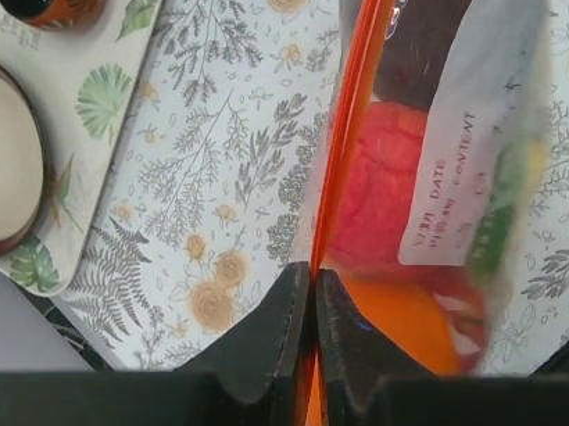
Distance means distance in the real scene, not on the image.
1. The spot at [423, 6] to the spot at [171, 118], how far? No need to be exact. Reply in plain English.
~36 centimeters
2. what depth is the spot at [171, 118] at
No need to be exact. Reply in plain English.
48 centimeters from the camera.
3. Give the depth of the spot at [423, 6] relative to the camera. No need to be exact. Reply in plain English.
Close to 16 centimeters.
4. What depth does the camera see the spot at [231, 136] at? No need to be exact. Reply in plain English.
The depth is 46 centimeters.
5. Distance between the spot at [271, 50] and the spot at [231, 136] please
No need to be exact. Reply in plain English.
Estimated: 8 centimeters.
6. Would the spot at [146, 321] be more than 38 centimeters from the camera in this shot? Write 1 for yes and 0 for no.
1
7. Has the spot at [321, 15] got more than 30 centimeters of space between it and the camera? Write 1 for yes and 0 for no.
1
